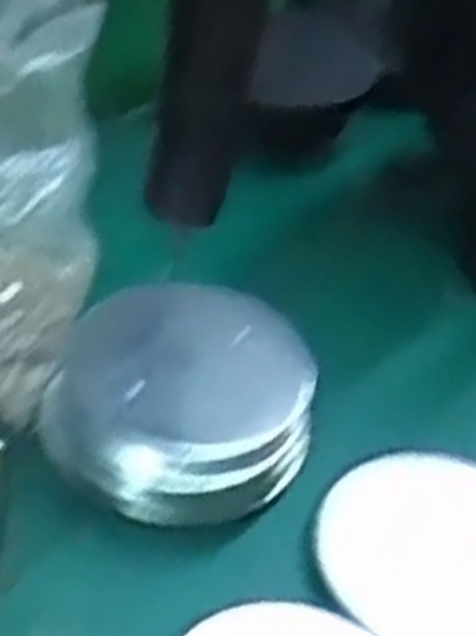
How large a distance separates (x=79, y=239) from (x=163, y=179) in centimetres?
11.4

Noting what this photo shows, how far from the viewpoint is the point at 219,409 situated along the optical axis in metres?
0.438

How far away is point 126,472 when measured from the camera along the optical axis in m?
0.427

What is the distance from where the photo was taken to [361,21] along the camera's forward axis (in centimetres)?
73.4

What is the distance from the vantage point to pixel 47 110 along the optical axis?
0.544m

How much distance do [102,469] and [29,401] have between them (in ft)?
0.224

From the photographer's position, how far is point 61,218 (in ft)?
1.720

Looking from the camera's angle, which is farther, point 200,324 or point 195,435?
point 200,324

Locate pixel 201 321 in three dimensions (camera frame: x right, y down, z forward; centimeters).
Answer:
(-1.5, 0.1, 48.5)

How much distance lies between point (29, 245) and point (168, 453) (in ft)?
0.473

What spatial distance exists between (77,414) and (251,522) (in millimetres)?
81

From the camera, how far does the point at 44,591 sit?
0.419 m

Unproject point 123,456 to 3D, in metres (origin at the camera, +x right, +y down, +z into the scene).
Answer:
(-0.043, 0.051, 0.427)

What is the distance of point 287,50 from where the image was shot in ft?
2.322

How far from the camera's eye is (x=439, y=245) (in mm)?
572

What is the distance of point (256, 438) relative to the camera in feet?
1.415

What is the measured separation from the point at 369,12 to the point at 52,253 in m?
0.315

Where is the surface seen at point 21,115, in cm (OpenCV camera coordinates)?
(-10.4, -9.8, 54.8)

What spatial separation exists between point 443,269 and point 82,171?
0.184 meters
